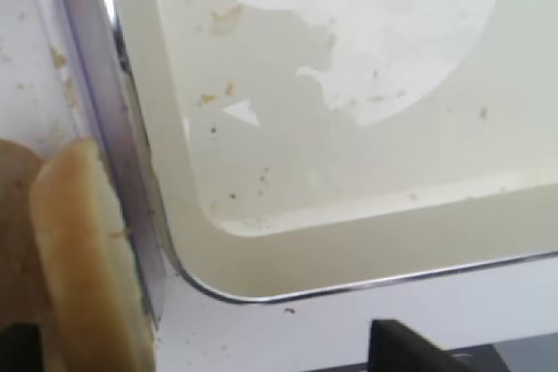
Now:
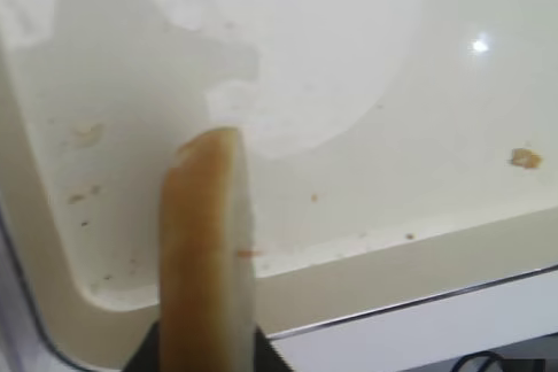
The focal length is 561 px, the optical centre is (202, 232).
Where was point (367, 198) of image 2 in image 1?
[546, 114]
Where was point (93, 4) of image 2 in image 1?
out of view
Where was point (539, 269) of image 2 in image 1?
out of view
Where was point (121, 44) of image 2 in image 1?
out of view
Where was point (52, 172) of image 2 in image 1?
[184, 65]
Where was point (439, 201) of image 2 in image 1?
out of view
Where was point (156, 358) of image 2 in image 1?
on the gripper
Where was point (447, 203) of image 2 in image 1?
out of view
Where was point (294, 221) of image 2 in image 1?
[454, 139]
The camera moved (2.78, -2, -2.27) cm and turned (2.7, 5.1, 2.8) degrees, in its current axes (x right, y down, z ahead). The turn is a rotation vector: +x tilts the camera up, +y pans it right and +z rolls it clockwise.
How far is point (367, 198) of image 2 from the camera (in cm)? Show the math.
Match in image 1: (546, 114)
Lens distortion: small
Without the rotation = (546, 114) rotated by (-2.7, -5.1, -2.8) degrees = (473, 132)
Disparity in x = 473 - 367 = 106 px
Pixels from centre = 473 - 202 = 271 px
Depth = (focal length × move right - pixels from centre × move ahead) / disparity = (561 × 2.78 - 271 × (-2.27)) / 106 = (1559.58 - (-615.17)) / 106 = 2174.75 / 106 = 20.5 cm
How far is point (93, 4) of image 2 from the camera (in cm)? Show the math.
Match in image 1: out of view, so can't triangulate
Estimated depth ≈ 16.5 cm
